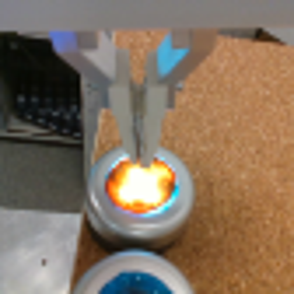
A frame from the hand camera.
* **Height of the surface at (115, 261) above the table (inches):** 1.5
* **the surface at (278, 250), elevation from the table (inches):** 0.0
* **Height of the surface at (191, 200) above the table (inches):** 1.4
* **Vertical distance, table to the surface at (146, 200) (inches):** 1.7
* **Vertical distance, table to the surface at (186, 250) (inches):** 0.0
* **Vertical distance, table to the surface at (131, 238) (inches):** 1.3
